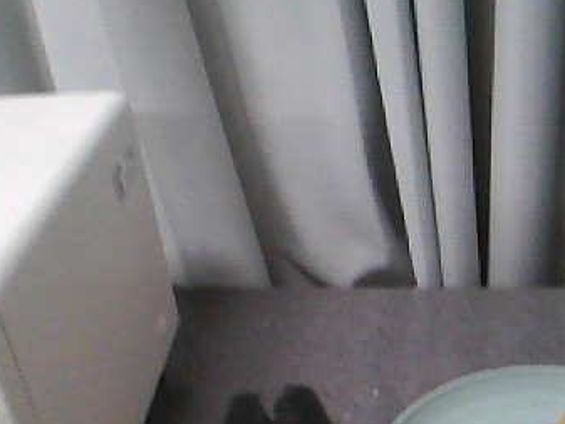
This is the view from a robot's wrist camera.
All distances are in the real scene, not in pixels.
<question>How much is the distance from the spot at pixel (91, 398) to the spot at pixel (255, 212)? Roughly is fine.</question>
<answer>About 28 cm.</answer>
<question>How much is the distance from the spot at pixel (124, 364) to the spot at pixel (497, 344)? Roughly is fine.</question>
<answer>About 25 cm.</answer>
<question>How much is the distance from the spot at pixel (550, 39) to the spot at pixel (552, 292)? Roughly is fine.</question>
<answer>About 18 cm.</answer>
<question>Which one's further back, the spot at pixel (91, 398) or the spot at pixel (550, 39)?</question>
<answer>The spot at pixel (550, 39).</answer>
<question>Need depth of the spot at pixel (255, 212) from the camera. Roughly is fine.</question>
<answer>About 66 cm.</answer>
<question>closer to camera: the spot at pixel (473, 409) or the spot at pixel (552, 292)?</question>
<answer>The spot at pixel (473, 409).</answer>
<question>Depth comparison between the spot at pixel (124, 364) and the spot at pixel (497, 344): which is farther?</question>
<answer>The spot at pixel (497, 344).</answer>
